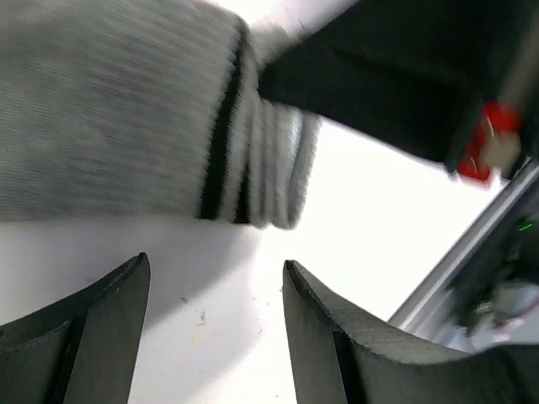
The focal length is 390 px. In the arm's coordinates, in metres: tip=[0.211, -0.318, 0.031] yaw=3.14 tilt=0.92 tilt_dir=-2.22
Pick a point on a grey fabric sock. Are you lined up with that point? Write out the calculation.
Grey fabric sock: pixel (68, 95)
Going straight down, the gripper lands at: (185, 254)
Gap right in the image ~ -0.044 m
Gap up in the image ~ 0.061 m
Image right, in the arm's axes = (cos(yaw), sin(yaw)) = (cos(3.14), sin(3.14)) = (-1.000, 0.002)
Image up, in the arm's axes = (-sin(yaw), cos(yaw)) = (-0.002, -1.000)
Move = gap right * image right + gap up * image up = -0.044 * (-1.000, 0.002) + 0.061 * (-0.002, -1.000) = (0.044, -0.061) m
Goal = tip + move = (0.211, -0.318) + (0.044, -0.061) = (0.255, -0.379) m
Length of the move = sqrt(0.044**2 + (-0.061)**2) = 0.075 m
Lined up (within 0.02 m)? 0.075 >= 0.02, so no
